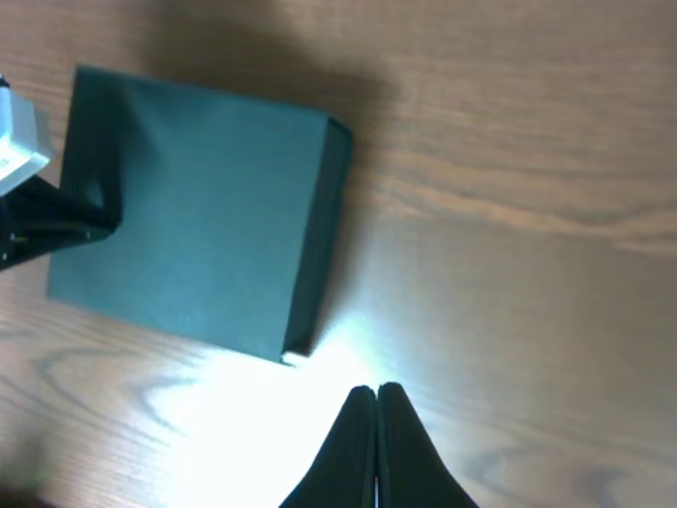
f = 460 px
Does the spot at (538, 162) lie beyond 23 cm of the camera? yes
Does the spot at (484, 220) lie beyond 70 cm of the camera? no
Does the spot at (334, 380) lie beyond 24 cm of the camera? yes
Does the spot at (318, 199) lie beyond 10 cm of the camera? yes
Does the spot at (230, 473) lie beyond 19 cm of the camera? yes
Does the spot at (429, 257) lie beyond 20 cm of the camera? yes
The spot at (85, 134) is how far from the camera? 35.4 cm
